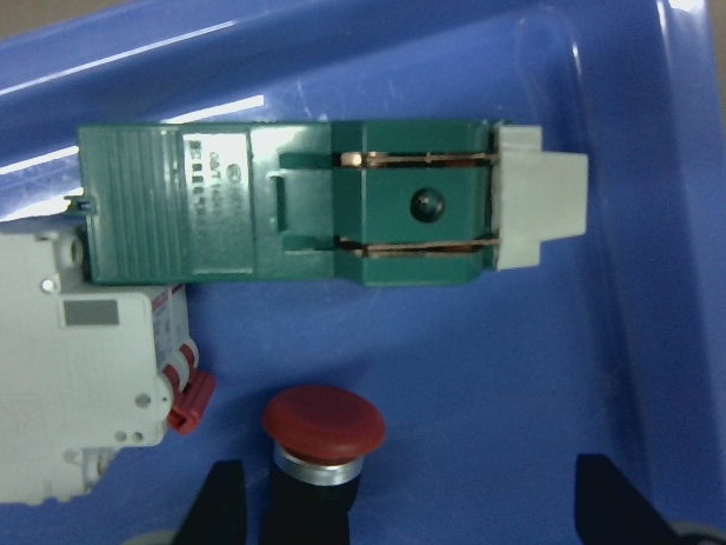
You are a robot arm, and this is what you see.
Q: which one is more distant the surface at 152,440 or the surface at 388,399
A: The surface at 388,399
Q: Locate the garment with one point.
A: The camera can't see the garment from here.
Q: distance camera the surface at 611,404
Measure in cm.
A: 20.1 centimeters
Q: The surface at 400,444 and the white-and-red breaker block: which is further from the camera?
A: The surface at 400,444
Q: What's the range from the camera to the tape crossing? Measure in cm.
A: I can't answer that: there isn't a tape crossing in the photo.
